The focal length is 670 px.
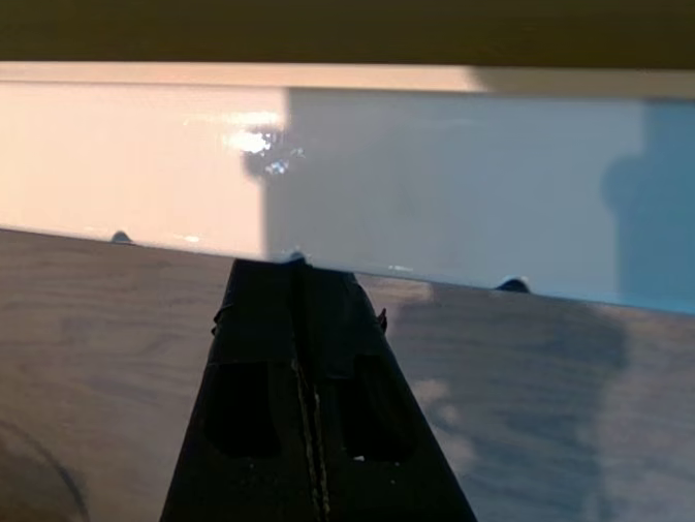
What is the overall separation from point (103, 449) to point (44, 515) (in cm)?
10.3

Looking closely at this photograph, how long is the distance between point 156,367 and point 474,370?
257mm

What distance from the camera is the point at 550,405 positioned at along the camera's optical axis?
0.487 meters

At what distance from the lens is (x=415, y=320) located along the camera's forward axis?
0.502 meters

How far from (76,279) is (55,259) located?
2.8 cm

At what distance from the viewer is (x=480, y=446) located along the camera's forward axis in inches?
19.64

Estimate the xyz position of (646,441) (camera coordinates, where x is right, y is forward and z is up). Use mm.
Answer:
(195, 477, -121)

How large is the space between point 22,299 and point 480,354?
39.9 centimetres

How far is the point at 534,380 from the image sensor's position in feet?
1.600

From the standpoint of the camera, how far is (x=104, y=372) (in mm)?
560

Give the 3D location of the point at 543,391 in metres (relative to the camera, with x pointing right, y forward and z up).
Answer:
(0.132, 0.487, -0.091)

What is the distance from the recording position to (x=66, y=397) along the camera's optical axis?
570 mm

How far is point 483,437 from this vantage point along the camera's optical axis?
498 mm

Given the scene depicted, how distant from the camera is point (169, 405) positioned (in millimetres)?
551

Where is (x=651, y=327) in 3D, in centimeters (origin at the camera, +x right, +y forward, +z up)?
(19.3, 47.1, -4.4)

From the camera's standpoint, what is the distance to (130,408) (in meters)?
0.557
